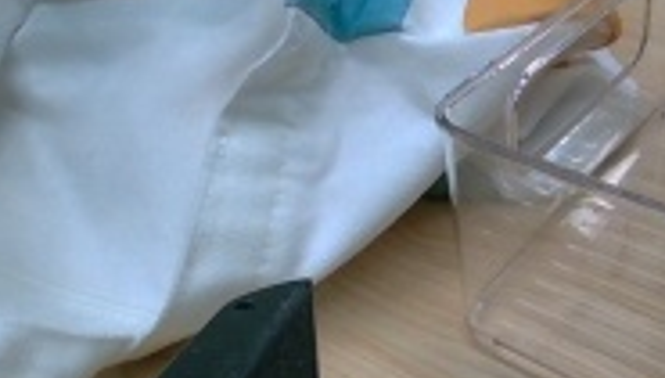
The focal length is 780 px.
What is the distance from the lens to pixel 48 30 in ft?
1.08

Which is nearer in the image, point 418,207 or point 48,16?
point 418,207

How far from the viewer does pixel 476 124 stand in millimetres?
196

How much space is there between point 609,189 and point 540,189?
20mm

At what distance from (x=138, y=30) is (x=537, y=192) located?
0.584ft

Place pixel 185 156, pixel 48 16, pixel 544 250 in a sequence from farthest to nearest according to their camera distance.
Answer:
pixel 48 16 → pixel 185 156 → pixel 544 250

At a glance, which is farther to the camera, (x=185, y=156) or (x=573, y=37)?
(x=185, y=156)

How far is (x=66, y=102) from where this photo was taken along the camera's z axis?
0.32 meters

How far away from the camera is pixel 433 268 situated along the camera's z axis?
26.1 centimetres

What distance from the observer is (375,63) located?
24.5 centimetres

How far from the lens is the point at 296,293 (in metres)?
0.10

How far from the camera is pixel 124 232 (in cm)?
28.3

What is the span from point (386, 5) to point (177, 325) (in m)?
0.11

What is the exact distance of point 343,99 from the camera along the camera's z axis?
248mm

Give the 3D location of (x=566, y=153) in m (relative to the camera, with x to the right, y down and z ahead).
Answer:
(0.077, -0.012, 0.251)

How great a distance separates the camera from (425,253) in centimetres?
26.7

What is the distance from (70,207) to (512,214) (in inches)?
7.04

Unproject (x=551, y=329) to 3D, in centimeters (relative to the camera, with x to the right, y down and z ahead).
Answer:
(6.6, 4.2, 22.8)

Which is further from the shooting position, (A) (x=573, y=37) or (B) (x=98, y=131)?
(B) (x=98, y=131)

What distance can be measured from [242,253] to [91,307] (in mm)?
69

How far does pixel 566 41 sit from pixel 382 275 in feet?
0.32

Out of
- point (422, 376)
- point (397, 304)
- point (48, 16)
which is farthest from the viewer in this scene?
point (48, 16)

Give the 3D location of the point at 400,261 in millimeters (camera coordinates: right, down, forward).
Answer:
(24, 24, 266)
